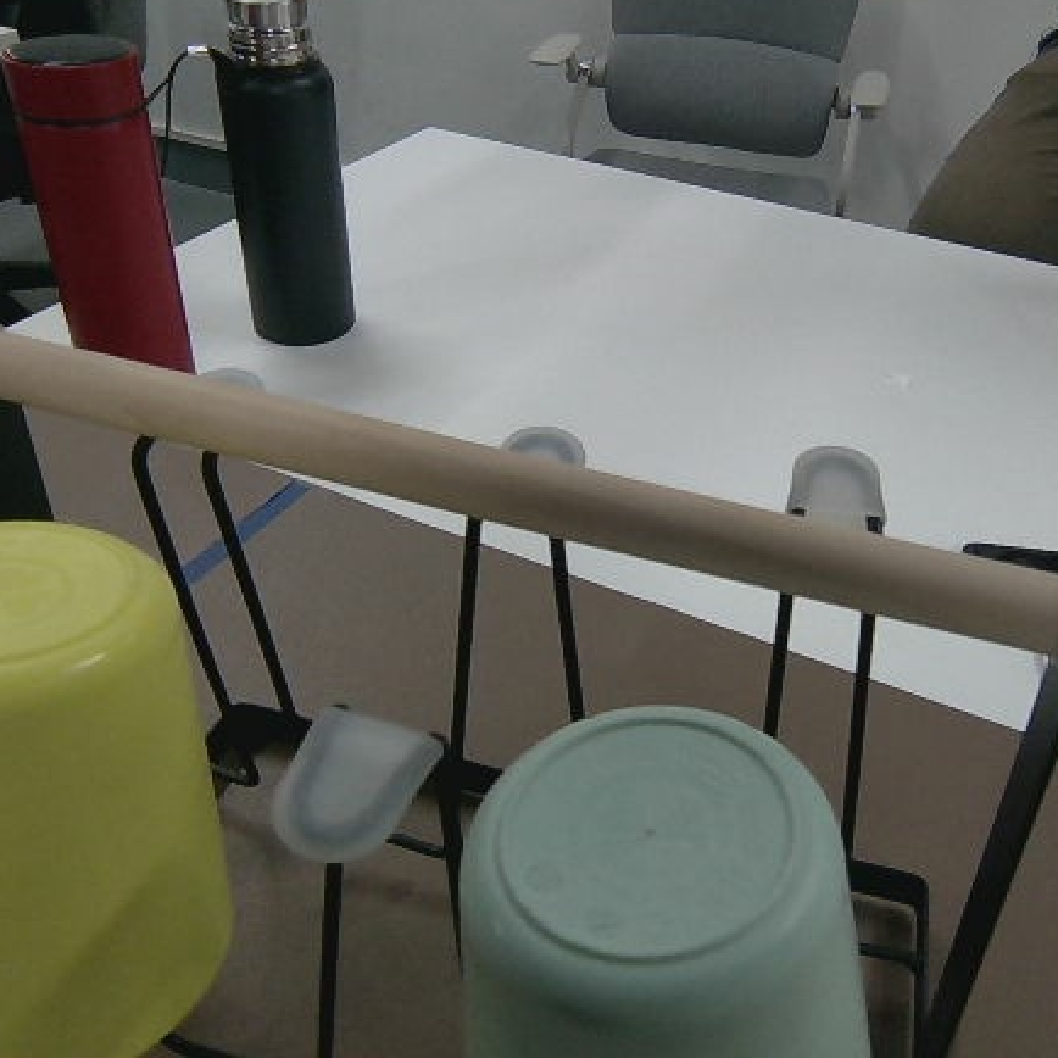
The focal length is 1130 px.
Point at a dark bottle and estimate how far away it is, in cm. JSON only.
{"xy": [274, 81], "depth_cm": 69.3}
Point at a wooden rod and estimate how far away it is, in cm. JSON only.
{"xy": [886, 576], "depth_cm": 19.0}
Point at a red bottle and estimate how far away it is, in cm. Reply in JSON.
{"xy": [74, 84], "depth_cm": 56.1}
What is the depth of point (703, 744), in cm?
18.3
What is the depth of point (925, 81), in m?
2.133
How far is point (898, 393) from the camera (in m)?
0.801
